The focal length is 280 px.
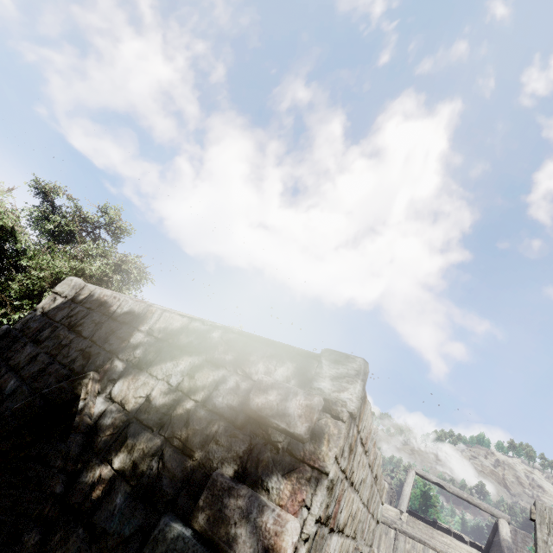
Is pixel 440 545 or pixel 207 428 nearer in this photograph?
pixel 207 428

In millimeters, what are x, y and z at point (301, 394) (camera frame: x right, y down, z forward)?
(222, 1065, 2496)

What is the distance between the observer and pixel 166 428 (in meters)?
2.73

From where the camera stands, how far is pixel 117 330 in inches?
158

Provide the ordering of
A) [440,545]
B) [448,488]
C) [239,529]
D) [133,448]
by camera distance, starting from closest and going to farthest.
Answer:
[239,529]
[133,448]
[440,545]
[448,488]

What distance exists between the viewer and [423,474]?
1820cm

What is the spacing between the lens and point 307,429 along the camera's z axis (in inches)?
90.0

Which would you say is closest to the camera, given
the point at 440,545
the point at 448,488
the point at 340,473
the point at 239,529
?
the point at 239,529

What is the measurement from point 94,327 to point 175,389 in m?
2.12

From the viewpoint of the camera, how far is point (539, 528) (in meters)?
4.40

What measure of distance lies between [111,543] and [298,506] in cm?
155

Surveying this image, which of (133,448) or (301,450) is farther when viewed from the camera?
(133,448)

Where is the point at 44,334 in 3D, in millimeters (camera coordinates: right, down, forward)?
(-3776, 949, 4500)

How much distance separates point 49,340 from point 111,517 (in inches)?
124

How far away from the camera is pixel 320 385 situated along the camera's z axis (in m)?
2.54

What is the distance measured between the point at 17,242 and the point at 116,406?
313 inches

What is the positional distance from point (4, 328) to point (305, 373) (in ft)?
18.1

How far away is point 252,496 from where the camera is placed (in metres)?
2.08

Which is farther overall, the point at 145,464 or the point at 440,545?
the point at 440,545

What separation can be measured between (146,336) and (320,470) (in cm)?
273

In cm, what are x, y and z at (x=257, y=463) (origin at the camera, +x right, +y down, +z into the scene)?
(-15, 153, 227)

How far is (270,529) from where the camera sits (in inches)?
75.3

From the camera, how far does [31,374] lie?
3908 millimetres
